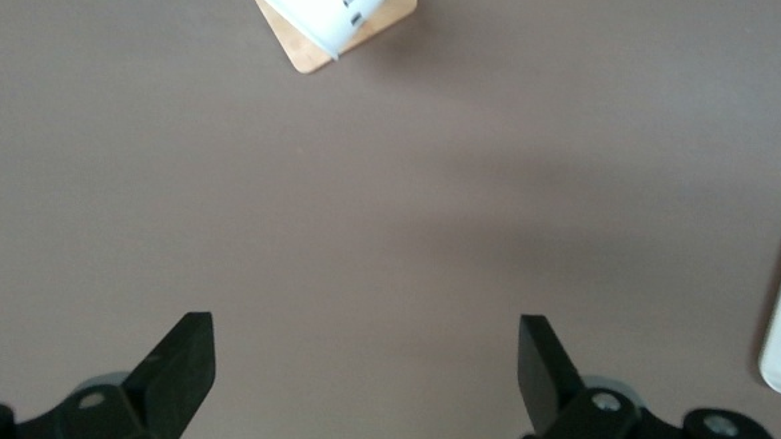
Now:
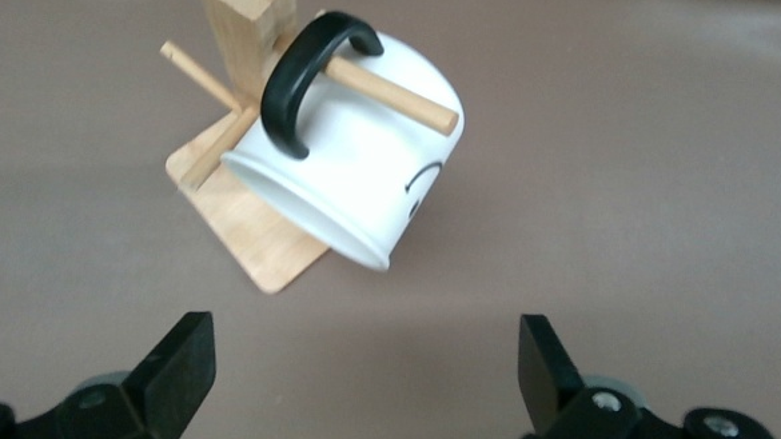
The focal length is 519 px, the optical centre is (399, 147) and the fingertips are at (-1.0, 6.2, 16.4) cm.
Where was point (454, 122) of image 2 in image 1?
out of view
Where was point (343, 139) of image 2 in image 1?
out of view
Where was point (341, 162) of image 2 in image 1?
out of view
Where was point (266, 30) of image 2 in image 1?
out of view
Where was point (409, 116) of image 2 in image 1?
out of view
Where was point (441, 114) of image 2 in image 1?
out of view
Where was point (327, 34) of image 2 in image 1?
out of view
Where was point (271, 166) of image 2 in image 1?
out of view
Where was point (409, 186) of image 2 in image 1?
[349, 2]
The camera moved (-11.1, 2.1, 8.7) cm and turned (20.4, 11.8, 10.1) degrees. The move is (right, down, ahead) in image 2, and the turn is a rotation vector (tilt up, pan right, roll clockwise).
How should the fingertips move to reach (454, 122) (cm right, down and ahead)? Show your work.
Same point in image 1: out of view, so can't triangulate
Estimated depth: about 18.6 cm
Right of the camera = (x - centre x) * depth / focal length = (454 - 399) * 18.6 / 519 = 2.0 cm
Down from the camera = (y - centre y) * depth / focal length = (122 - 147) * 18.6 / 519 = -0.9 cm
Offset = (right, down, depth) - fingertips = (2.0, -0.9, 18.6) - (-1.0, 6.2, 16.4) = (3.0, -7.1, 2.2) cm
Between the fingers? no
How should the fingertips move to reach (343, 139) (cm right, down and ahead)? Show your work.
Same point in image 1: out of view, so can't triangulate
Estimated depth: about 22.1 cm
Right of the camera = (x - centre x) * depth / focal length = (343 - 399) * 22.1 / 519 = -2.4 cm
Down from the camera = (y - centre y) * depth / focal length = (139 - 147) * 22.1 / 519 = -0.3 cm
Offset = (right, down, depth) - fingertips = (-2.4, -0.3, 22.1) - (-1.0, 6.2, 16.4) = (-1.4, -6.5, 5.7) cm
Between the fingers? no
